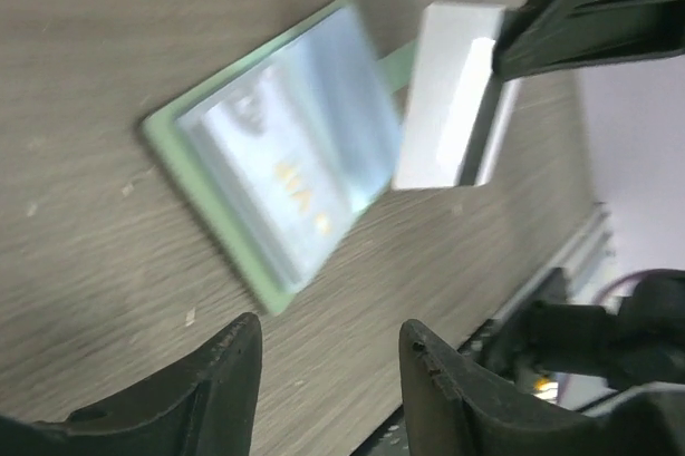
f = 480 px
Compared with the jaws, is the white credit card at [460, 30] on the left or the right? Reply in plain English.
I'm going with right.
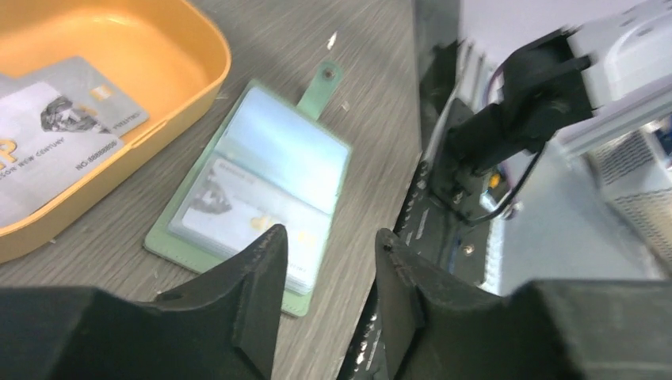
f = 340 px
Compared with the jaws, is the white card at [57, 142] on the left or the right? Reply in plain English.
I'm going with left.
